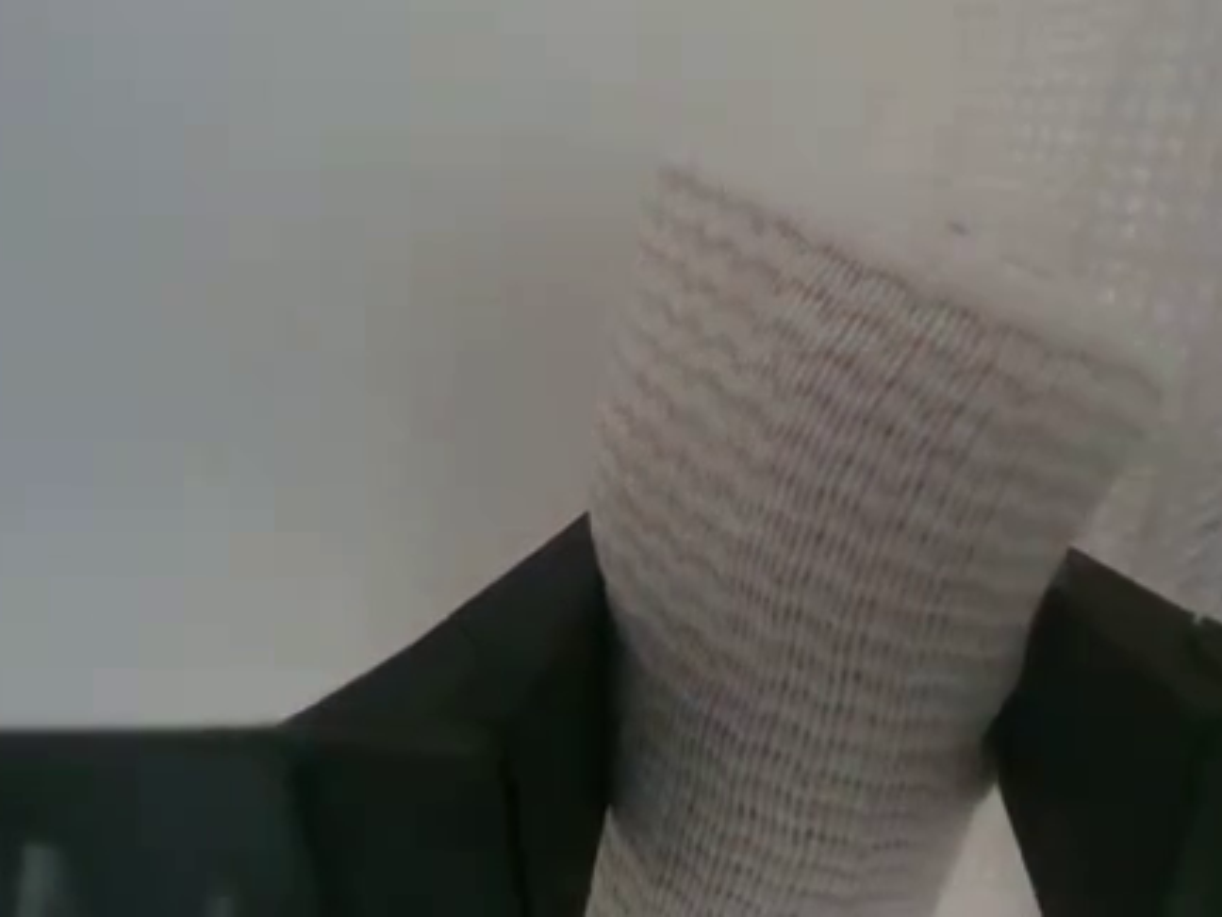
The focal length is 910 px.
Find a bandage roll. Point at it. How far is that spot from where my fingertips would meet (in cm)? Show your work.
Where the fingertips would meet: at (763, 559), depth ≈ 10.9 cm
Bandage roll: at (841, 550), depth ≈ 7.1 cm
Forward = object depth - fingertip depth = 7.1 - 10.9 = -3.8 cm
Right of the fingertips ≈ 0.2 cm
Down from the fingertips ≈ -0.7 cm
Straight-line distance = √(forward² + right² + down²) = √((-3.8)² + 0.2² + (-0.7)²) = 3.9 cm
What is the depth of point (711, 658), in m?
0.076
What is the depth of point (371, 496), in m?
0.136
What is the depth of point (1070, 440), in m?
0.070
